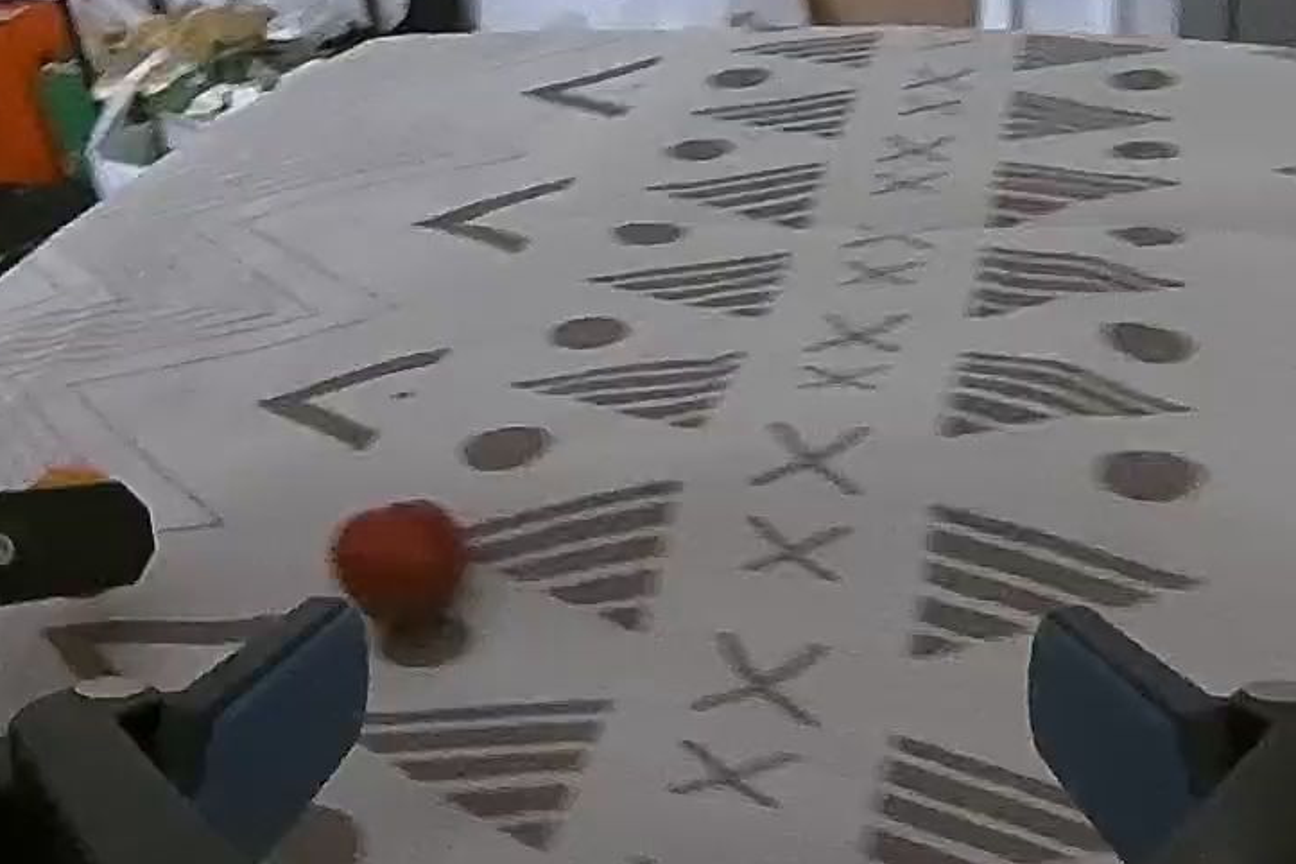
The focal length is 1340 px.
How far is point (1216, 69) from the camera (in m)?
0.384
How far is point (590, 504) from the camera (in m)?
0.253
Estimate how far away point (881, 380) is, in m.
0.271
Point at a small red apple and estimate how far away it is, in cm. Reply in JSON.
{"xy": [400, 560], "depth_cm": 23.2}
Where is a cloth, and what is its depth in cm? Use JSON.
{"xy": [798, 366], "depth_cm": 28.3}
